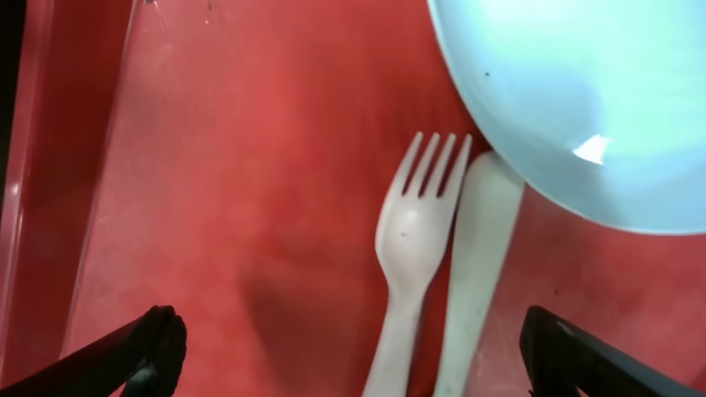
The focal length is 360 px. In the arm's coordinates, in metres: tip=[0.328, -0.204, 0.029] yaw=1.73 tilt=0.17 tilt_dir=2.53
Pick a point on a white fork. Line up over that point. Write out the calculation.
White fork: at (414, 243)
Going straight down, the gripper lands at: (338, 257)
Error right in the picture: about 0.026 m
Error up in the picture: about 0.008 m
Picture right, in the arm's axes = (cos(yaw), sin(yaw)) = (cos(1.73), sin(1.73)) = (-0.159, 0.987)
Picture up, in the arm's axes = (-sin(yaw), cos(yaw)) = (-0.987, -0.159)
Move = error right * picture right + error up * picture up = 0.026 * (-0.159, 0.987) + 0.008 * (-0.987, -0.159) = (-0.012, 0.024) m
Target = tip + move = (0.328, -0.204) + (-0.012, 0.024) = (0.316, -0.180) m
Length of the move = sqrt((-0.012)^2 + 0.024^2) = 0.027 m
Lined up before the move (within 0.02 m)? 0.027 >= 0.02, so no
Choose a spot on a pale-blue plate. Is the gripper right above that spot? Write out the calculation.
Pale-blue plate: at (574, 99)
Going straight down, the gripper lands at: (338, 257)
Error right in the picture: about 0.078 m
Error up in the picture: about 0.056 m
Picture right, in the arm's axes = (cos(yaw), sin(yaw)) = (cos(1.73), sin(1.73)) = (-0.159, 0.987)
Picture up, in the arm's axes = (-sin(yaw), cos(yaw)) = (-0.987, -0.159)
Move = error right * picture right + error up * picture up = 0.078 * (-0.159, 0.987) + 0.056 * (-0.987, -0.159) = (-0.068, 0.068) m
Target = tip + move = (0.328, -0.204) + (-0.068, 0.068) = (0.260, -0.136) m
Length of the move = sqrt((-0.068)^2 + 0.068^2) = 0.096 m
Lined up (within 0.02 m)? 0.096 >= 0.02, so no
